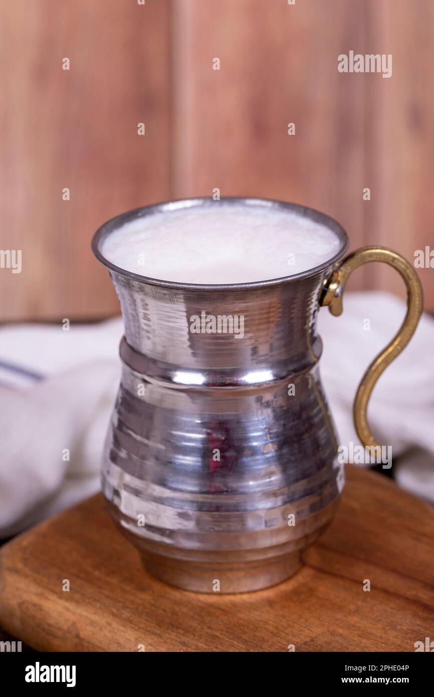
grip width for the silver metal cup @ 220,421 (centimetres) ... 7
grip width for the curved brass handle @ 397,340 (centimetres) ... 3
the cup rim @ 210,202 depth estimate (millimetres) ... 484
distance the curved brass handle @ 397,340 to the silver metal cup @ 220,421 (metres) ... 0.07
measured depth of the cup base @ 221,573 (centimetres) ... 46
